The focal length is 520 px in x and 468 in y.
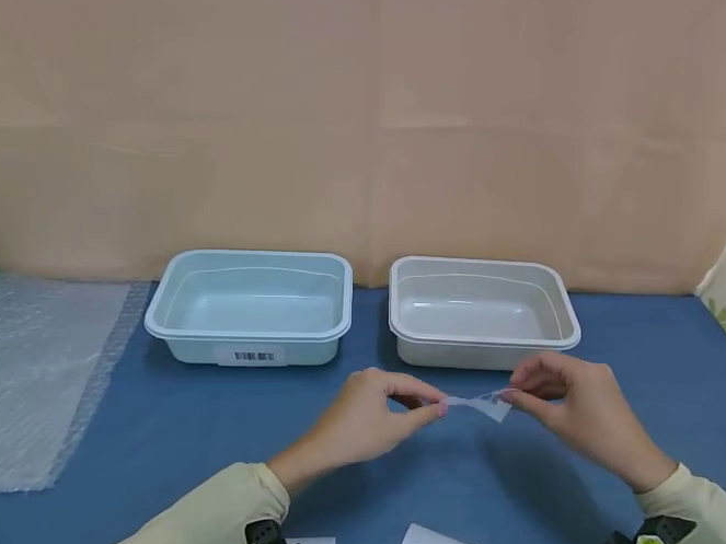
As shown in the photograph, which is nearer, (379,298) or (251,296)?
(251,296)

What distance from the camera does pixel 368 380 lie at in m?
0.451

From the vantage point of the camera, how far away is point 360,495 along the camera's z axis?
0.497m

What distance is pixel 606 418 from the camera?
15.92 inches

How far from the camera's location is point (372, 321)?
28.24 inches

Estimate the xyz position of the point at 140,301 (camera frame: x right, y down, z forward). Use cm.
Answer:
(-29.6, 4.5, 71.1)

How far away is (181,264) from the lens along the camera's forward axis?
652 millimetres

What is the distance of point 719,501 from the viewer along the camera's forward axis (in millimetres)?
349

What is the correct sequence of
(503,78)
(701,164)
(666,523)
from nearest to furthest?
1. (666,523)
2. (503,78)
3. (701,164)

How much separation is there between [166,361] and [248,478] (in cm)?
29.0

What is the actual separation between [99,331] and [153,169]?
23.2cm

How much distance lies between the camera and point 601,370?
0.427m

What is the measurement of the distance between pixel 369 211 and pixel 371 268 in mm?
112

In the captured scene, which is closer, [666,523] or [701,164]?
[666,523]

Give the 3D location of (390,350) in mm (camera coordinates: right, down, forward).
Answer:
(36, 114, 674)

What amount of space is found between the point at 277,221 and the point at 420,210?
181mm

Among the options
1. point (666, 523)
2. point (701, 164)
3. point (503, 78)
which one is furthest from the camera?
point (701, 164)

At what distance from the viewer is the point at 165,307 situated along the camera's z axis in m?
0.628

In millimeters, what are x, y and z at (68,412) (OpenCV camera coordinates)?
(-314, 167, 569)

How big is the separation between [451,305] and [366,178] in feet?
0.724

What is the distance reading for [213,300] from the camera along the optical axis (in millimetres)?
644

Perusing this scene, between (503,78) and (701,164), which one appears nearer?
(503,78)

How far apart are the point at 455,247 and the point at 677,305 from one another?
382mm
